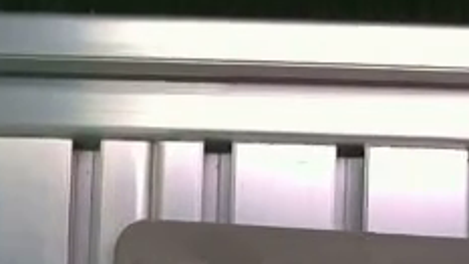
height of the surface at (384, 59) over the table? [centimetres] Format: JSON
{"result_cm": 0.0}
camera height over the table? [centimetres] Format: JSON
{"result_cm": 23.6}
